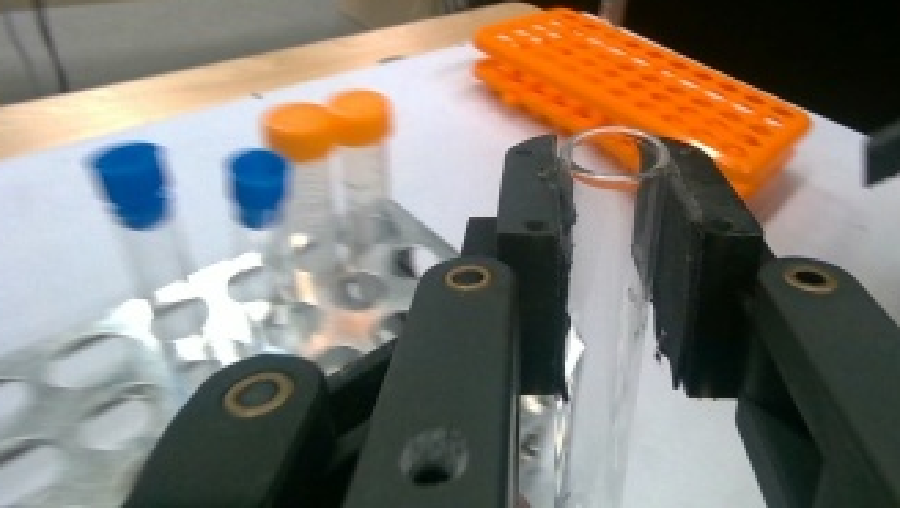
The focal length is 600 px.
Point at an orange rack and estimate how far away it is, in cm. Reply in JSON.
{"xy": [572, 70], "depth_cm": 44.4}
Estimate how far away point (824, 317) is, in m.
0.066
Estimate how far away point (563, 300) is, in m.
0.087
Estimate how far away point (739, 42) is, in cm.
119.7
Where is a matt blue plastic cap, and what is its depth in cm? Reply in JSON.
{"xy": [259, 168], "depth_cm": 16.5}
